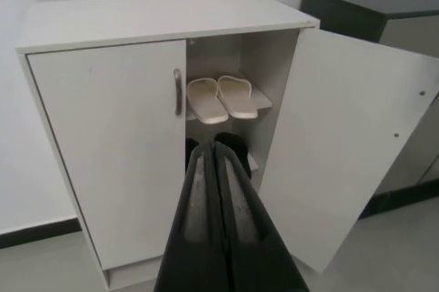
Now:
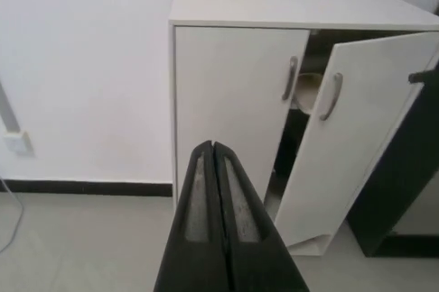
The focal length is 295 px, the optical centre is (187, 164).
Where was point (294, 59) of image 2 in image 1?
[176, 70]
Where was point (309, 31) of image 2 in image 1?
[185, 40]
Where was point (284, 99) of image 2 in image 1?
[178, 114]
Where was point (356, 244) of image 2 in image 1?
hidden
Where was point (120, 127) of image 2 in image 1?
[9, 168]
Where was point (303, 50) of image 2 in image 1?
[184, 60]
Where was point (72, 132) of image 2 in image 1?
out of view
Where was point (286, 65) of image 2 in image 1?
[171, 78]
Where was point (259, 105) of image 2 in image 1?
[153, 126]
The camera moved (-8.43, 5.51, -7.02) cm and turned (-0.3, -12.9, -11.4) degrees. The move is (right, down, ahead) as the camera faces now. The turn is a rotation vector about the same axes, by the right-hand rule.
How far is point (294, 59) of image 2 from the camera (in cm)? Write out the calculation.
Match in image 1: (176, 70)
Lens distortion: small
With the camera's turn undone = (176, 70) rotated by (0.3, 12.9, 11.4) degrees = (262, 72)
Disparity in x = 262 - 294 = -32 px
Pixels from centre = 262 - 187 = 75 px
Depth = (focal length * move right - pixels from centre * move ahead) / disparity = (295 * (-8.43) - 75 * (-7.02)) / (-32) = (-2486.85 - (-526.5)) / (-32) = -1960.35 / (-32) = 61.3 cm
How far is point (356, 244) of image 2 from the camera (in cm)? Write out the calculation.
Match in image 1: hidden, so can't triangulate
Depth: about 118.1 cm
